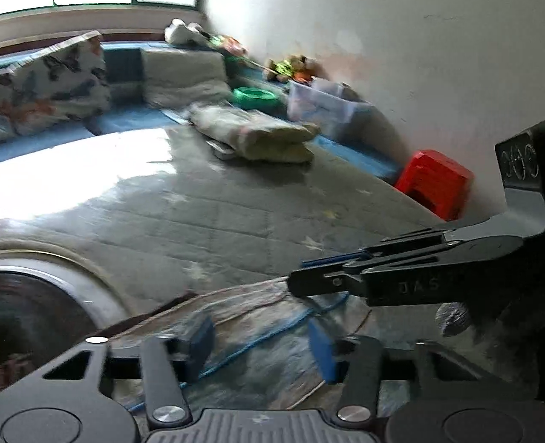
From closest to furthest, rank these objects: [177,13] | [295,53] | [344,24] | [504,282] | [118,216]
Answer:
[504,282] < [118,216] < [344,24] < [295,53] < [177,13]

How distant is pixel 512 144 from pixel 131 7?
2872 millimetres

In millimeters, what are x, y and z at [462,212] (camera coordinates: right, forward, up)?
(1023, 1497, 68)

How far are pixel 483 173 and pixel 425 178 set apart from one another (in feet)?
1.332

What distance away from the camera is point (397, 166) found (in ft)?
5.476

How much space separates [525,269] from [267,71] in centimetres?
216.4

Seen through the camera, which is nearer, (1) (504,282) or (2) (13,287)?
(1) (504,282)

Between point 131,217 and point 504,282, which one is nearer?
point 504,282

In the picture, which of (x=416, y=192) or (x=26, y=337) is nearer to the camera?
(x=26, y=337)

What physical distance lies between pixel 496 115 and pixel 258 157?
1482mm

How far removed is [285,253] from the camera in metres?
0.312

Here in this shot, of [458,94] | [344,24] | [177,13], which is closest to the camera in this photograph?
[458,94]

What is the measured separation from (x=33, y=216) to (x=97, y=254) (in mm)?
105

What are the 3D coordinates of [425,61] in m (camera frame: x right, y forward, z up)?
(0.838, 1.444, 0.896)

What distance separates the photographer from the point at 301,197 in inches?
16.48

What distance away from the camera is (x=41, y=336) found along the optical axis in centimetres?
17.2

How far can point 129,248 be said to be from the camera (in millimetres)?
266

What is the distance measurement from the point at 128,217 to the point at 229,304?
17.2 centimetres

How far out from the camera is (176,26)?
6.016 feet

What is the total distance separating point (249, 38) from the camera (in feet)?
7.363

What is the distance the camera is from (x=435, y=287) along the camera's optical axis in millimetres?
134

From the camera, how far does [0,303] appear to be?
0.178 metres

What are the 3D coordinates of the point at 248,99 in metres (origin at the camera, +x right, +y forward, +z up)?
(-0.140, 1.830, 0.743)
